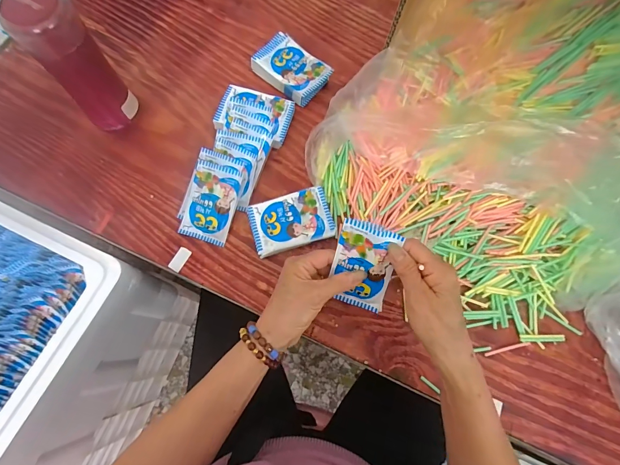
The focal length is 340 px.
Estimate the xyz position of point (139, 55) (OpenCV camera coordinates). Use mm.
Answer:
(-276, -287, 550)

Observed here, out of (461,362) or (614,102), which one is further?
(614,102)

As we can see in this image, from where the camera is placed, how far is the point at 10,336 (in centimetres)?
51.4

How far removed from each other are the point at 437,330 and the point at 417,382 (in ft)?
0.48

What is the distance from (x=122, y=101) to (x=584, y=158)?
1.945 feet

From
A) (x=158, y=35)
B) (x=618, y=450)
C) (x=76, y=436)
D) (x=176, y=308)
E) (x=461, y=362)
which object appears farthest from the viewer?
(x=176, y=308)

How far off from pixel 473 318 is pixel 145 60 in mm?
626

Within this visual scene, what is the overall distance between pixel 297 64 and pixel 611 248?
0.49 metres

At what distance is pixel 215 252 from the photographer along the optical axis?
1.515 feet

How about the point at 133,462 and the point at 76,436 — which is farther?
the point at 76,436

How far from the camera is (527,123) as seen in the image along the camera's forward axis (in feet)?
1.26

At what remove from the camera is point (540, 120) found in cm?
38.6

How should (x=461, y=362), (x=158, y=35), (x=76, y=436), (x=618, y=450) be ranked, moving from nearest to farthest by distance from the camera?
1. (x=461, y=362)
2. (x=618, y=450)
3. (x=76, y=436)
4. (x=158, y=35)

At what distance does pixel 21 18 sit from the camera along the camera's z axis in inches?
13.34

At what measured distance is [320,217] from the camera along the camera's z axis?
1.489 ft

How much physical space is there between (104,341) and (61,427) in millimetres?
126

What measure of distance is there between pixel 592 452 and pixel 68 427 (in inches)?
26.54

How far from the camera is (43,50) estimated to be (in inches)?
14.16

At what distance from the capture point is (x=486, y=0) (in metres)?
0.46

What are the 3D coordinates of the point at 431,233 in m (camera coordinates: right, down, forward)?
(0.169, 0.002, 0.471)

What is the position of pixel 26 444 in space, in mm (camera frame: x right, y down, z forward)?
(-332, 249, 399)

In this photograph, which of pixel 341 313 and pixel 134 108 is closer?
pixel 341 313

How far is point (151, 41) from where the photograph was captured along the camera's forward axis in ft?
1.84
